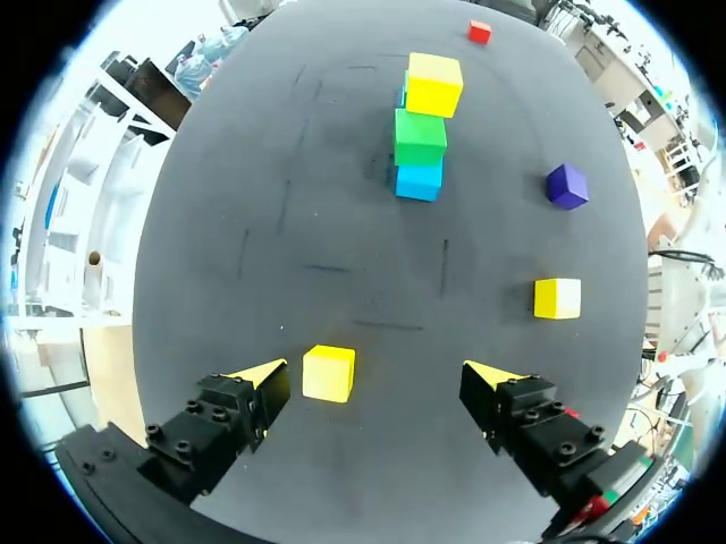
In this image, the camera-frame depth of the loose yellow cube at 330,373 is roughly 141 mm.
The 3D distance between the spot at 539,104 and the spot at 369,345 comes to 336 mm.
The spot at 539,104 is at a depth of 182 mm.
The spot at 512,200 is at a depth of 173 mm.
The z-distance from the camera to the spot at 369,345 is 168 mm.
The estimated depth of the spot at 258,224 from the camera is 179 mm.
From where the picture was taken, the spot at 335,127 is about 185 mm away.
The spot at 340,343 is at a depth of 168 mm.
